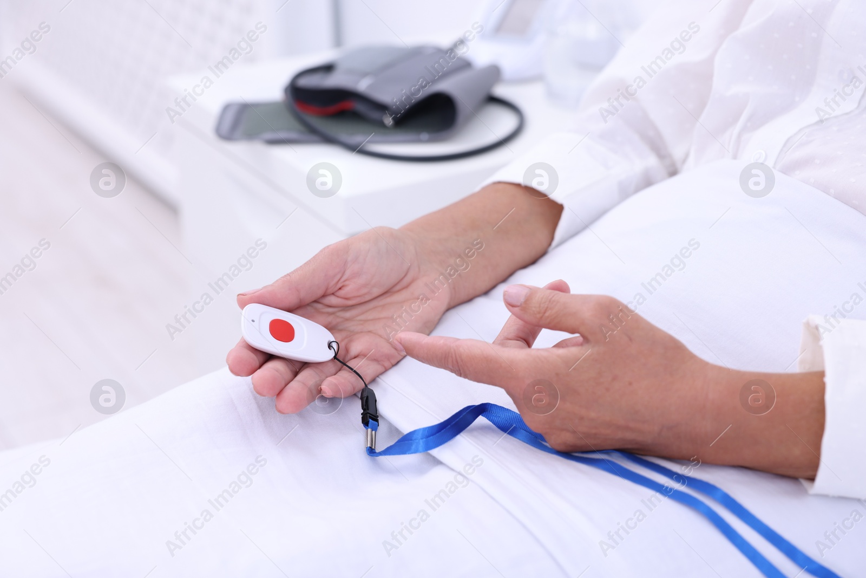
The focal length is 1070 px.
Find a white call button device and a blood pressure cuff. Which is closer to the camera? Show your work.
White call button device: at (285, 335), depth: about 58.7 cm
Blood pressure cuff: at (396, 91), depth: about 91.0 cm
Comparison: 58.7 < 91.0
Answer: white call button device
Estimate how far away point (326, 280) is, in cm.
61.9
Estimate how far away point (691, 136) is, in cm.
74.0
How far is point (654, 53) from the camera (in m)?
0.744
